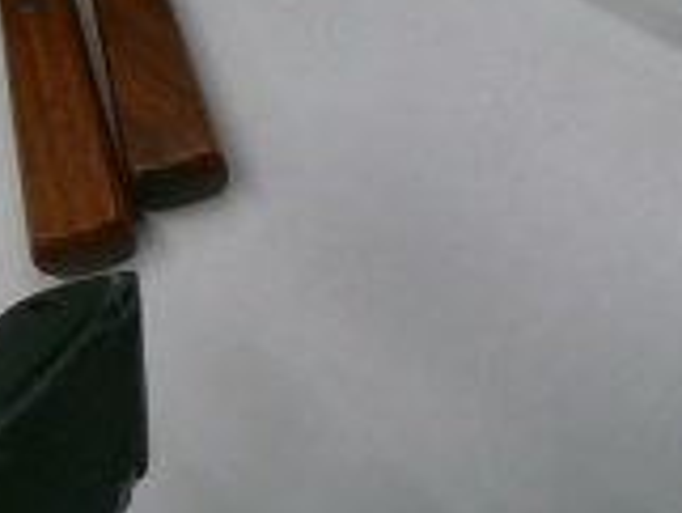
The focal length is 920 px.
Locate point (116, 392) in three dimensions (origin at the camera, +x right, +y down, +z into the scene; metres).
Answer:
(-0.019, 0.012, 0.082)

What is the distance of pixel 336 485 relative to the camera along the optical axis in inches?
5.05

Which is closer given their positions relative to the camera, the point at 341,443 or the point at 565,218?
the point at 341,443

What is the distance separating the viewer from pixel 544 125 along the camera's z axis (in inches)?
6.50

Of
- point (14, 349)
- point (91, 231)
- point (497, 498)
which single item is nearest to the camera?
point (14, 349)

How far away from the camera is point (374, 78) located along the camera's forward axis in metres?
0.176

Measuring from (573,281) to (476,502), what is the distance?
4.0 cm

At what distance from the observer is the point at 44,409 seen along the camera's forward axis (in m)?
0.071

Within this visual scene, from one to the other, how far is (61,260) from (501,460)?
0.244ft

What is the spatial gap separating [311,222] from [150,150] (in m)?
0.029

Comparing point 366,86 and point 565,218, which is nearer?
point 565,218

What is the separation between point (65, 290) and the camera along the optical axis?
8.6 centimetres

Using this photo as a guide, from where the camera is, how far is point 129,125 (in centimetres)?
15.9

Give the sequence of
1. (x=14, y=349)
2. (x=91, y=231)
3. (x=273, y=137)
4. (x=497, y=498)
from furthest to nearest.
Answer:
(x=273, y=137) → (x=91, y=231) → (x=497, y=498) → (x=14, y=349)

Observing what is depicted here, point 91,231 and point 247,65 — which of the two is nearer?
point 91,231

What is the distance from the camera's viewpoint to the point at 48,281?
15.3cm

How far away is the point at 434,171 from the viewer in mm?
161

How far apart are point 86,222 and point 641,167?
93mm

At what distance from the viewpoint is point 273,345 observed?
5.61 inches

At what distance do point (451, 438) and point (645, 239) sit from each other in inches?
1.90

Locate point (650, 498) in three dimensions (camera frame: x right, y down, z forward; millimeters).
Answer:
(42, 33, 123)

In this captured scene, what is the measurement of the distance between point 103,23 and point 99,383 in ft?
0.371

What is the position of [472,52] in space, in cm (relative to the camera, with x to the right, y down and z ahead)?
(2.6, -4.0, 17.8)
